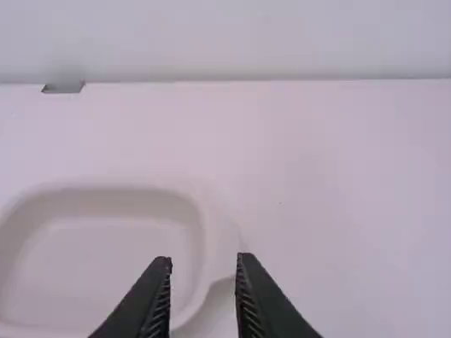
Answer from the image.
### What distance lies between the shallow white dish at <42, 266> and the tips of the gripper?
260 millimeters

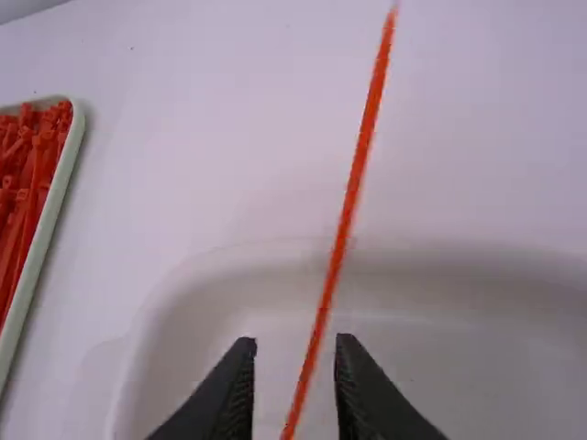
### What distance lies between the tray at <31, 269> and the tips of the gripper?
216 millimeters

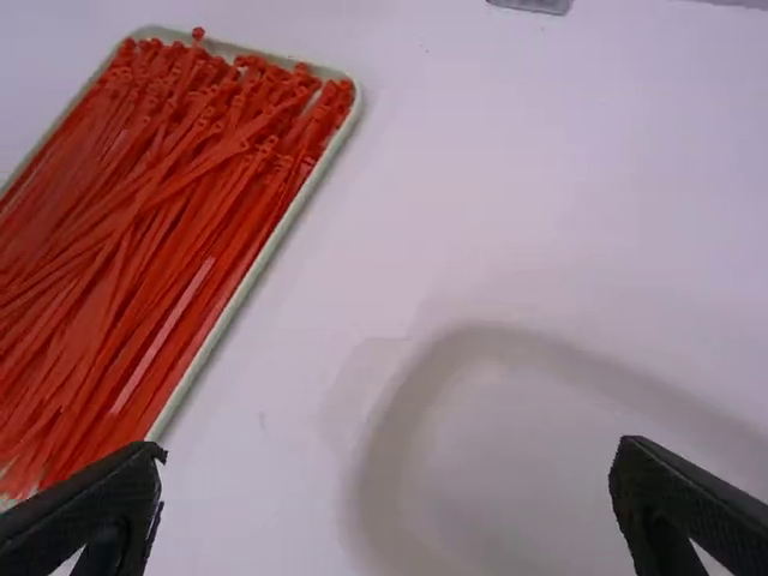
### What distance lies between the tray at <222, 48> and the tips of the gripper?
415 millimeters

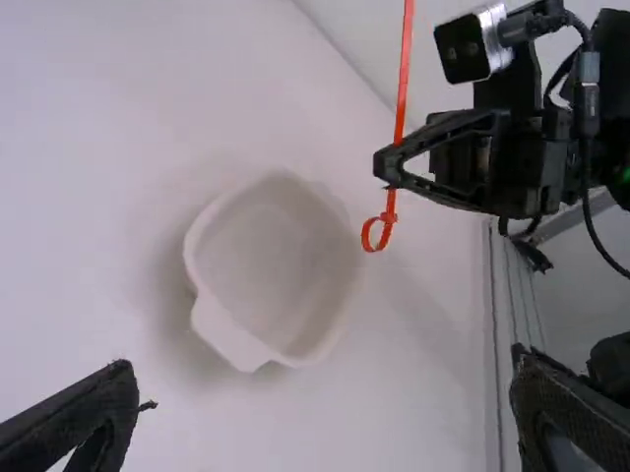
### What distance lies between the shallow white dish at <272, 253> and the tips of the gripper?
282 millimeters

